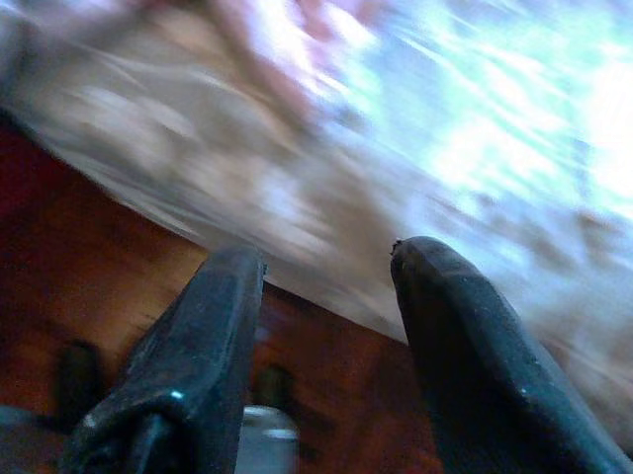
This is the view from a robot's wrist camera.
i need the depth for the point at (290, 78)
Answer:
approx. 0.233 metres
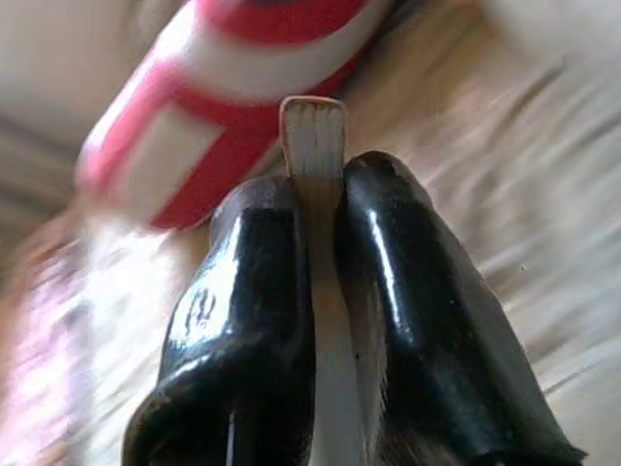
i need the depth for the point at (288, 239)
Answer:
approx. 0.069 metres
